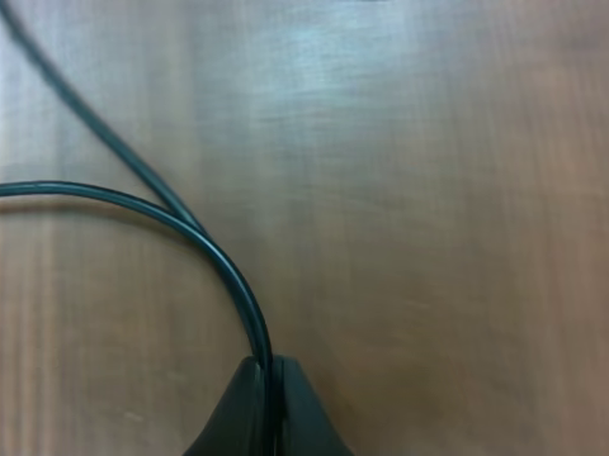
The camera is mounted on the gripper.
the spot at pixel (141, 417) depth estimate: 10 cm
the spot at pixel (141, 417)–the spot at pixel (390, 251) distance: 8 cm
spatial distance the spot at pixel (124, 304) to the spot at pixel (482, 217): 9 cm
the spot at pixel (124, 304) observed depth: 10 cm
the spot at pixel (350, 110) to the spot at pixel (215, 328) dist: 7 cm
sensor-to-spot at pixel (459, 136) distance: 11 cm
